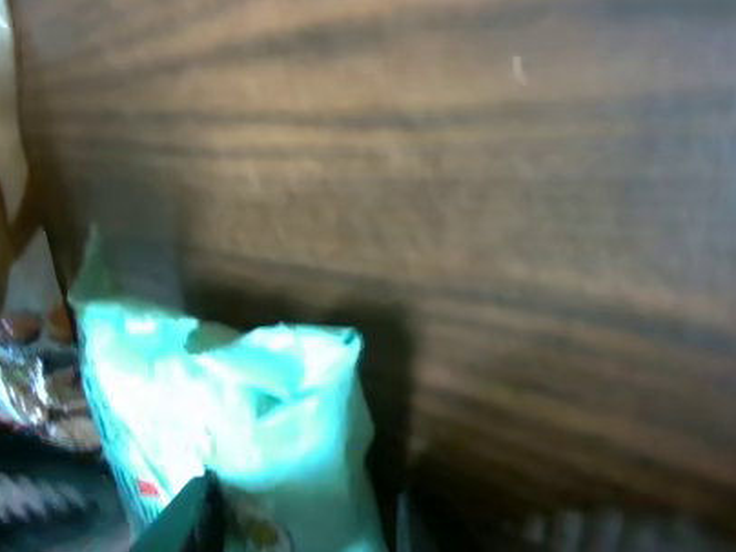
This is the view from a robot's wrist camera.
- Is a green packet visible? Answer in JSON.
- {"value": true}
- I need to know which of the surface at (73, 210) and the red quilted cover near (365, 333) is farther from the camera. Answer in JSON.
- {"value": null}
